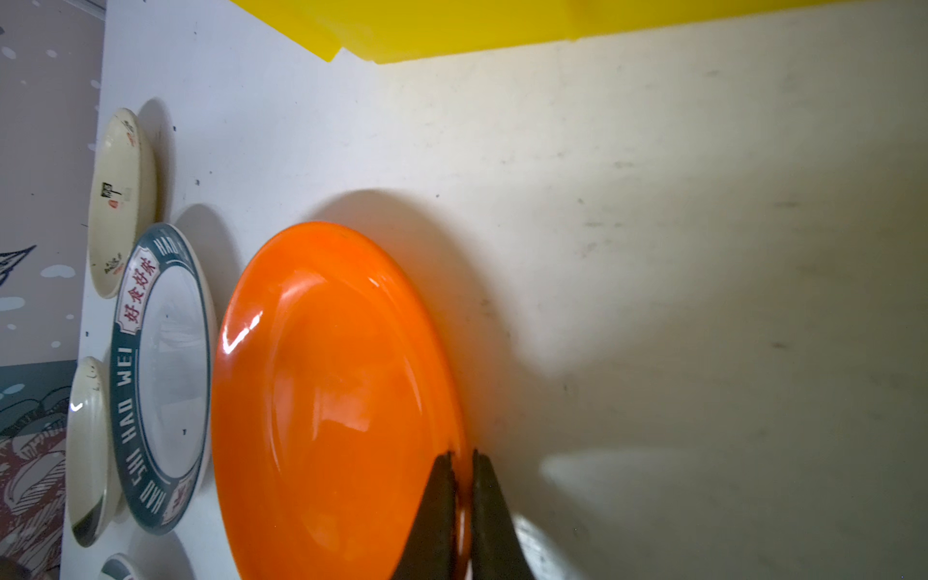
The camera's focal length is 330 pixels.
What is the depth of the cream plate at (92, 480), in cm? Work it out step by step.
Actual size ≈ 16.1 cm
Edges: (80, 361), (98, 537)
Size in the image = √((98 − 80)² + (537 − 361)²) = 177 px
Distance from the camera = focal length × actual size / size in the image = 330 × 16.1 / 177 = 30.0 cm
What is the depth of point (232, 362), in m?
0.16
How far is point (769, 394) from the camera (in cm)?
6.7
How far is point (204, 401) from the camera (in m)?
0.20
